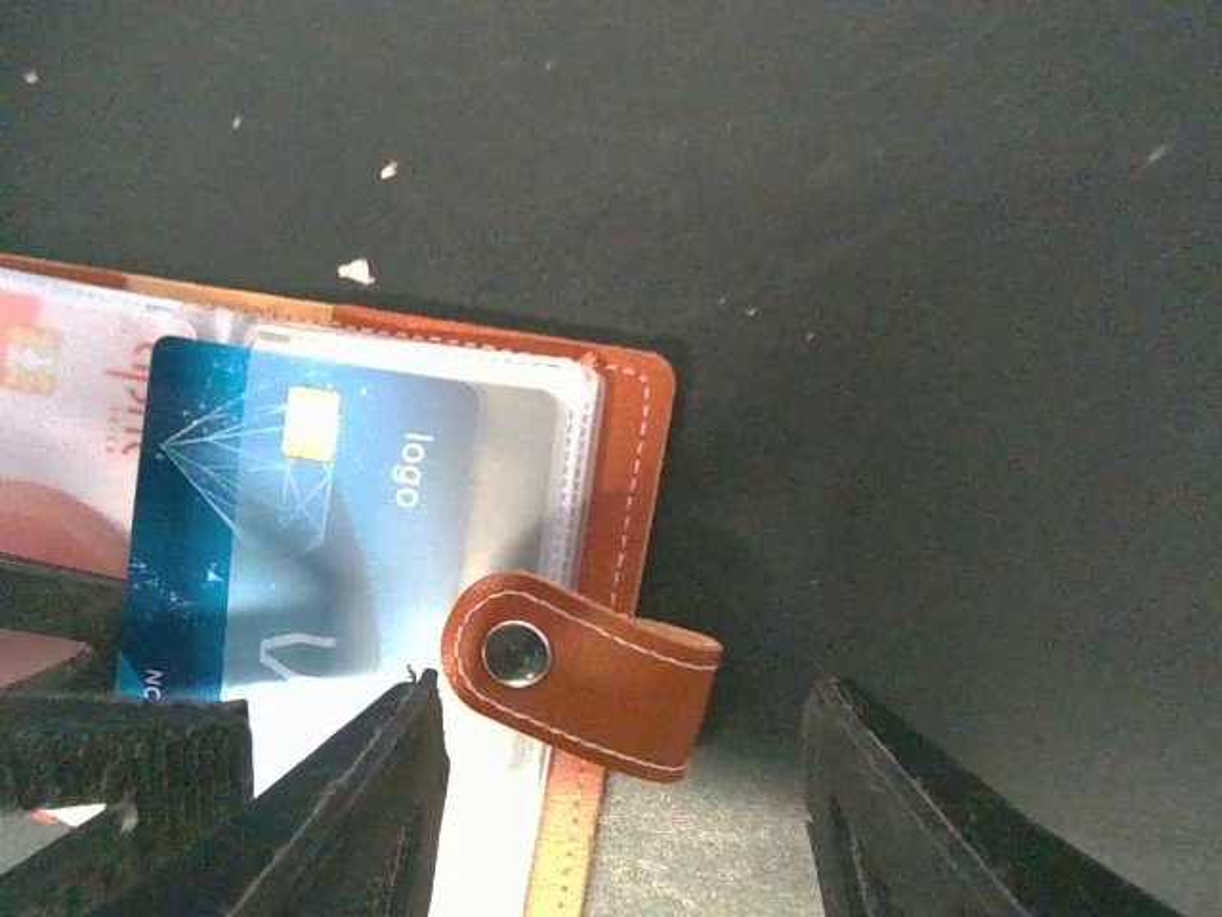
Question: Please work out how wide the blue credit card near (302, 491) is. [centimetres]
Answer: 5.5 cm

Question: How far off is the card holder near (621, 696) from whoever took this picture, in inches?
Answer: 4.1 in

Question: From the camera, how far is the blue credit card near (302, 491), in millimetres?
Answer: 118 mm

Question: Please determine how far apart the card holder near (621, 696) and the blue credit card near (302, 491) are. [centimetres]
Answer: 5.9 cm

